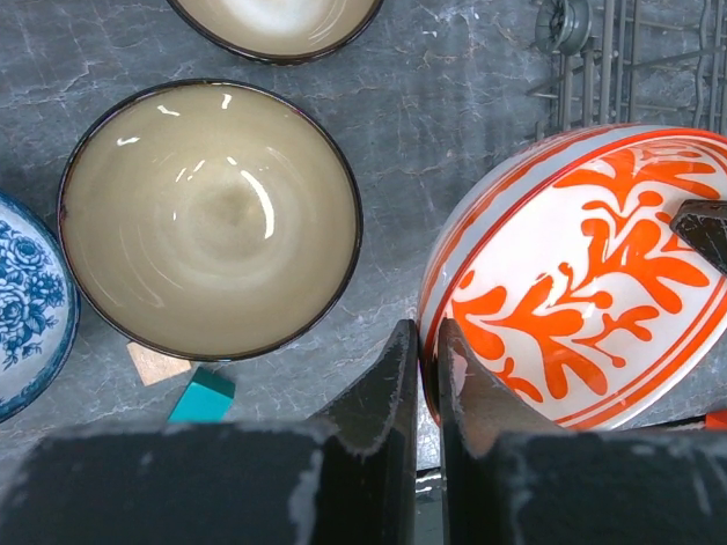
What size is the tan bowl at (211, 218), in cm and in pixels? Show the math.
True span ≈ 12.6 cm
Edge pixels: (210, 80), (210, 359)
Span in the image = 359 - 80 = 279 px
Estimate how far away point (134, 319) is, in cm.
22.5
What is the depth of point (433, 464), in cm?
34.3
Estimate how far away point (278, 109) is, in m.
0.23
